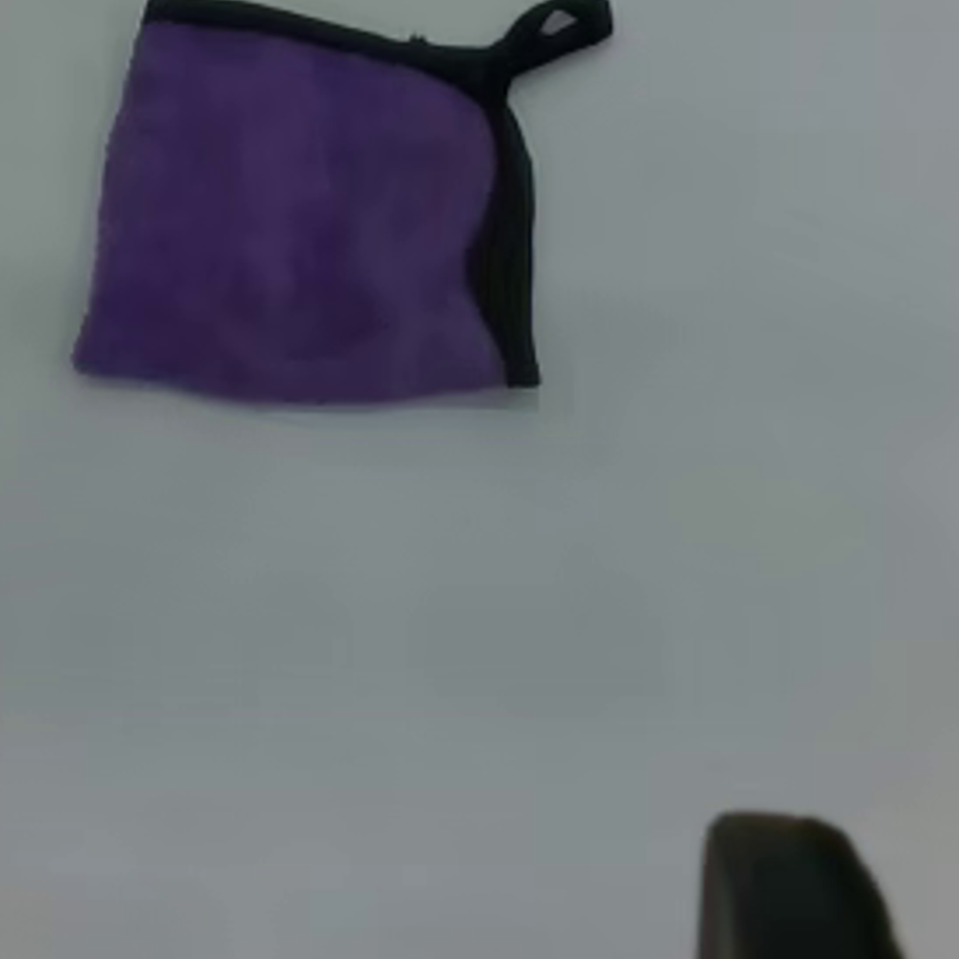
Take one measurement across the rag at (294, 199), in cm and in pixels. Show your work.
Physical span ≈ 11.6 cm
Edges: (99, 199), (533, 199)
Apparent span = 533 - 99 = 434 px
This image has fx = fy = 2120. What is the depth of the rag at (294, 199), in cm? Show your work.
Distance from the camera = focal length · physical span / apparent span = 2120 · 11.6 / 434 = 56.7 cm
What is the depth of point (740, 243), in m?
0.563
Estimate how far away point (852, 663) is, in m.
0.504
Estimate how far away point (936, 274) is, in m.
0.558
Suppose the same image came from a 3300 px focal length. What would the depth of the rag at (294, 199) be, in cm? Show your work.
Distance from the camera = focal length · physical span / apparent span = 3300 · 11.6 / 434 = 88.2 cm
